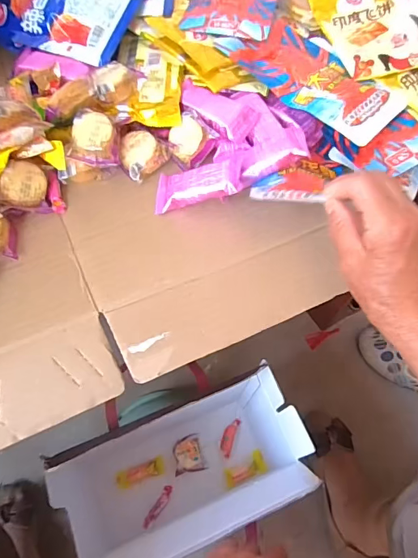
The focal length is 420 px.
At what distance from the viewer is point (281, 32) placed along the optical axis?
48.4cm

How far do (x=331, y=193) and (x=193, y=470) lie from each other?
1.613ft

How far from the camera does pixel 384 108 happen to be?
43.9 cm

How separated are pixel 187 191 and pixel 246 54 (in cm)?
18.6

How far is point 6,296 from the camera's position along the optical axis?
1.197 feet

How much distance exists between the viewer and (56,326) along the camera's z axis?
0.360 meters

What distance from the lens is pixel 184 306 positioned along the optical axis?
37.9cm

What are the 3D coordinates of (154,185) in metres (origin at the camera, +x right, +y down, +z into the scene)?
(-0.056, -0.095, 0.428)

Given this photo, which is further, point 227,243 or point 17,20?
point 17,20

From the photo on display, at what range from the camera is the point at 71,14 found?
0.454 meters

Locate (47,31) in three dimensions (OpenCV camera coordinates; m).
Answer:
(-0.178, -0.273, 0.465)

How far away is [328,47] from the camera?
483 mm

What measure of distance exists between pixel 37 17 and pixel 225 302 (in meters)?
0.380

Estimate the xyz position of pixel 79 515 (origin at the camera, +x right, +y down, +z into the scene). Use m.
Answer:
(-0.197, 0.360, 0.642)

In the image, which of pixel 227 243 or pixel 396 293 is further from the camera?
pixel 227 243

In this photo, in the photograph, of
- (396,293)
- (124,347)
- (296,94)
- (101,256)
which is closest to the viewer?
(396,293)

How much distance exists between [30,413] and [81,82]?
304mm

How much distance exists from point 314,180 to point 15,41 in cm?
36.8

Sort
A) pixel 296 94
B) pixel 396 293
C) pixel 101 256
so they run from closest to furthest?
pixel 396 293 → pixel 101 256 → pixel 296 94

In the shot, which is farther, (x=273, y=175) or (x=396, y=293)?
(x=273, y=175)

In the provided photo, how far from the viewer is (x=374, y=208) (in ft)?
1.012

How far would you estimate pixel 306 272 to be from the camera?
0.396 metres

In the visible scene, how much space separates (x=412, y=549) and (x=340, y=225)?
0.314 m
